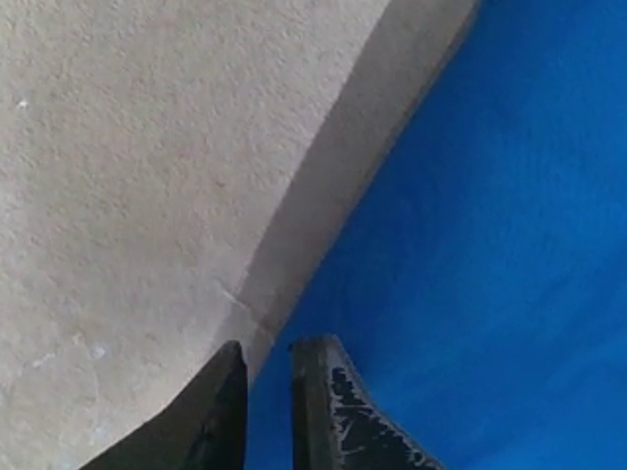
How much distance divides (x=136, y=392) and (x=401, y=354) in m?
0.057

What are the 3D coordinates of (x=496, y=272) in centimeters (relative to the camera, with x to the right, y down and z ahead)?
(3.2, 0.6, 14.8)

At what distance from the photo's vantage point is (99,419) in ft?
0.574

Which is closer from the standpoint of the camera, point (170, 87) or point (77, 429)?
point (170, 87)

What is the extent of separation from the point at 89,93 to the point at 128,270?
0.116 ft

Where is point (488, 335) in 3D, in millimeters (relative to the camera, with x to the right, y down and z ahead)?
(32, 18, 154)

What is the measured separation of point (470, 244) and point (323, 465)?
0.063 m

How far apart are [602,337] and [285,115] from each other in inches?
2.98

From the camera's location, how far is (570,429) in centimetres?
18.0

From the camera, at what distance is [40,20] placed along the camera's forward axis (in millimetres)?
136

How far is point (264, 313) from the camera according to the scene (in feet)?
0.567

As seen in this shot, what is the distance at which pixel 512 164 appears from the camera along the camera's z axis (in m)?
0.143

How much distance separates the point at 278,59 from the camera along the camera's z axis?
14.9 cm

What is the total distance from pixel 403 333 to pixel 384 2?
0.193 feet

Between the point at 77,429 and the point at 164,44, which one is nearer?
the point at 164,44

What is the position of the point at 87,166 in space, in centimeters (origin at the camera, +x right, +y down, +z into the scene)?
(-4.0, -1.2, 15.0)

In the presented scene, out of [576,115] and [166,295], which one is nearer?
[576,115]

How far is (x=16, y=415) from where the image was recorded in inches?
6.68

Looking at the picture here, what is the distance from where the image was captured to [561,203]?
0.145 m

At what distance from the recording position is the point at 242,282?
168 mm

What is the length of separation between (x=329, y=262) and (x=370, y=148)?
23 millimetres
